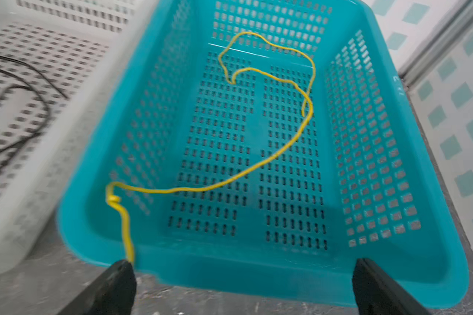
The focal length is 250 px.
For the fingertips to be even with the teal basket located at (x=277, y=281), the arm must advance 3 cm.
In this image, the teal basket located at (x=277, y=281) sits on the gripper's right.
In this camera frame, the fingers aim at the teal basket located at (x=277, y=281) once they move down.
